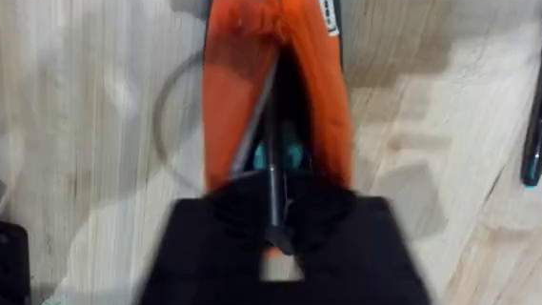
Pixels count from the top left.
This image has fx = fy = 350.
measured depth of pixel (x=91, y=283): 341 mm
depth reading for pixel (x=150, y=228): 313 mm
pixel (x=147, y=229) depth estimate: 313 mm
pixel (x=530, y=159) camera range: 252 mm
pixel (x=515, y=85) distance to camera: 243 mm
depth to pixel (x=16, y=110): 286 mm
